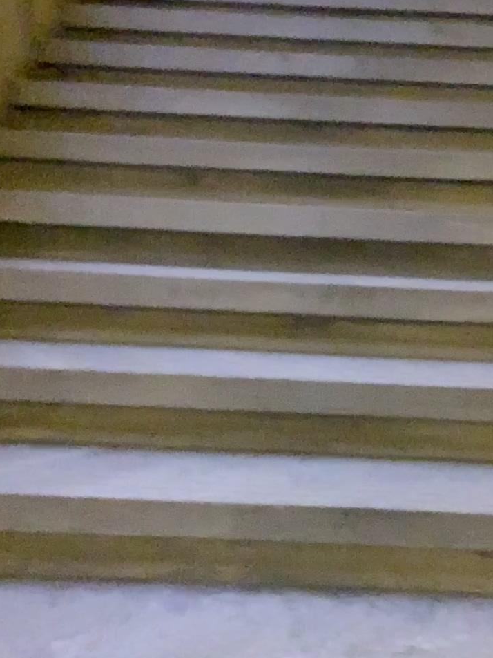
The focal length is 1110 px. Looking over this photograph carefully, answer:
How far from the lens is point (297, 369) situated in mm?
2045

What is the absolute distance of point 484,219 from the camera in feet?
8.86

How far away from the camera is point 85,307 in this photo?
2401 millimetres

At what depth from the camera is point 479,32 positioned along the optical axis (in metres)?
3.88

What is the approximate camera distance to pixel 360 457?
1996 millimetres

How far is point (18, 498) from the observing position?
181 cm

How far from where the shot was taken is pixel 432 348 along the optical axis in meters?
2.33

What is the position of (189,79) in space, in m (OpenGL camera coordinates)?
(-0.18, 0.78, -3.61)

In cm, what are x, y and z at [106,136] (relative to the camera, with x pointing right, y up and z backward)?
(-38, 53, -316)

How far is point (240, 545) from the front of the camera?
1.77 metres

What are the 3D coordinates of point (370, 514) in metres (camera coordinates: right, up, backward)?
(0.20, -0.30, -1.75)

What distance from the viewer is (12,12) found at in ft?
11.0

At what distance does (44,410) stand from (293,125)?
1457mm

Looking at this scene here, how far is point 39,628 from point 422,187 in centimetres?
170
